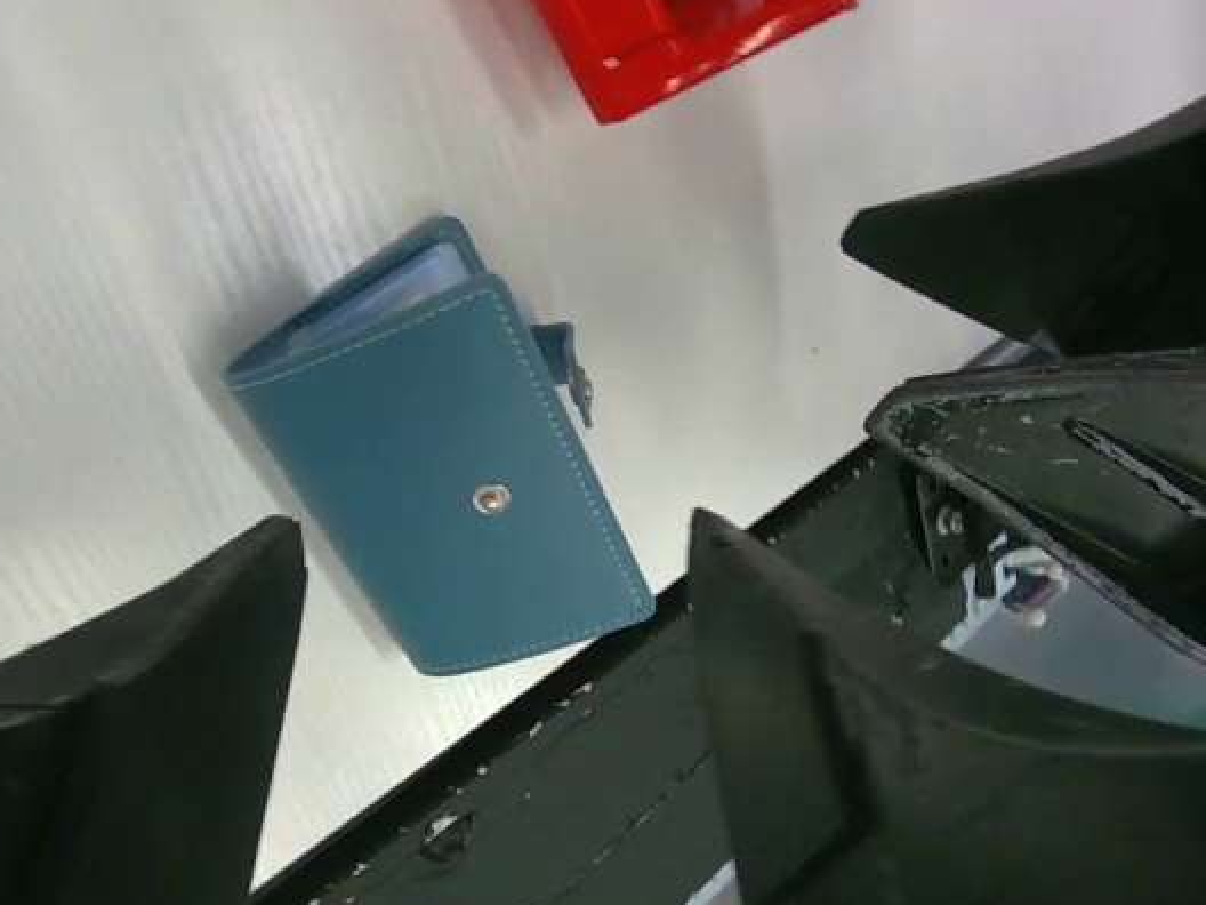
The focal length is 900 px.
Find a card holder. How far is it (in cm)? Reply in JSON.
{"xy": [430, 471], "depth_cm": 21.6}
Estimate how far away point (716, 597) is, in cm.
12.6
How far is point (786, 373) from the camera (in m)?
0.34
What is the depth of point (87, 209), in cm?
20.3
